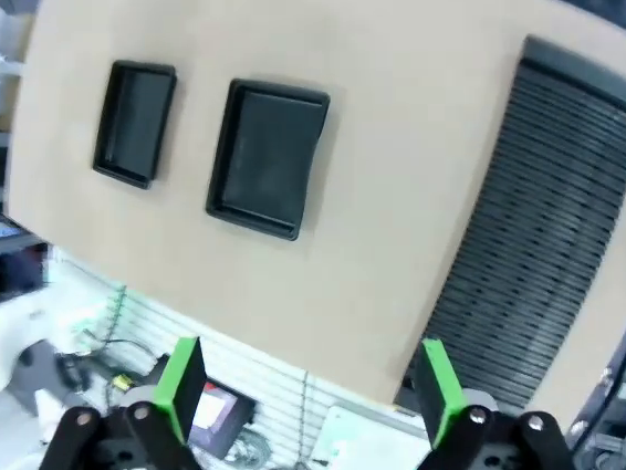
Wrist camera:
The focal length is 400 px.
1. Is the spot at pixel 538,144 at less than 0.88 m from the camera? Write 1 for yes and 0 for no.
1
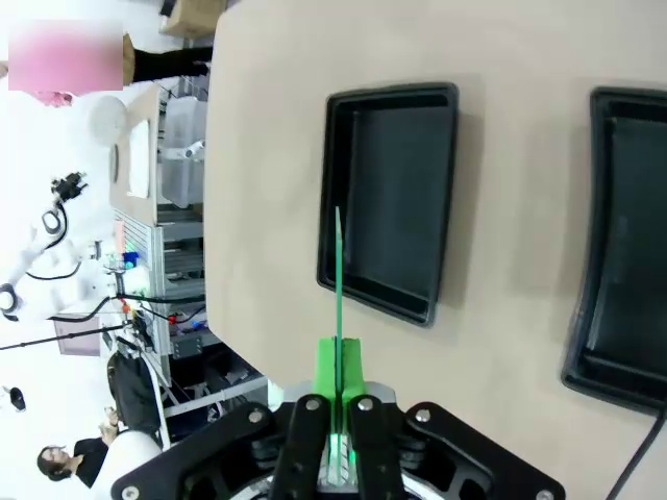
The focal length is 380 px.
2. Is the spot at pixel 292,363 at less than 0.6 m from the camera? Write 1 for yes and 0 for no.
1
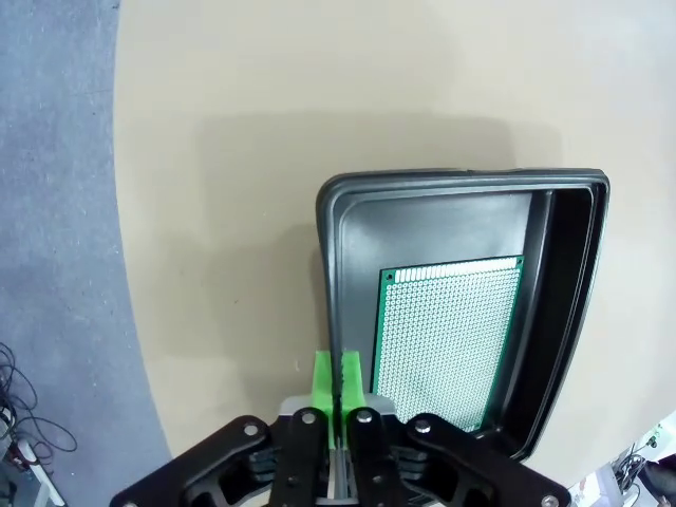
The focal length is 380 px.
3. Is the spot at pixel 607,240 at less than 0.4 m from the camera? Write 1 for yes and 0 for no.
1
